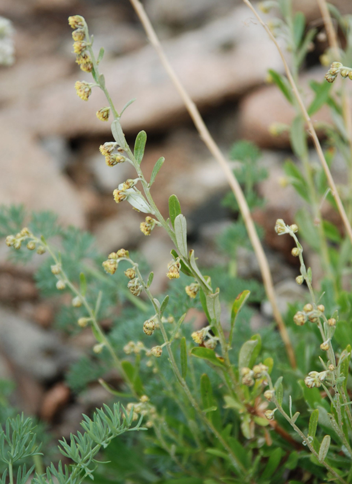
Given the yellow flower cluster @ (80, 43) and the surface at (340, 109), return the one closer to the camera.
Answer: yellow flower cluster @ (80, 43)
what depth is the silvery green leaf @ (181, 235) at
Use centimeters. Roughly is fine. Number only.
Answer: 20
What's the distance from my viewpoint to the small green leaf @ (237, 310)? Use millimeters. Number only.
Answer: 225
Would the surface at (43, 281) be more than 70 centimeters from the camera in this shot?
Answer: No.
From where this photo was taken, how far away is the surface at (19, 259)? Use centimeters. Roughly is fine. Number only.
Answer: 32
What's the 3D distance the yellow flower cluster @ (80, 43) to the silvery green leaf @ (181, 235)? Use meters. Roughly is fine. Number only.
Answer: 0.07
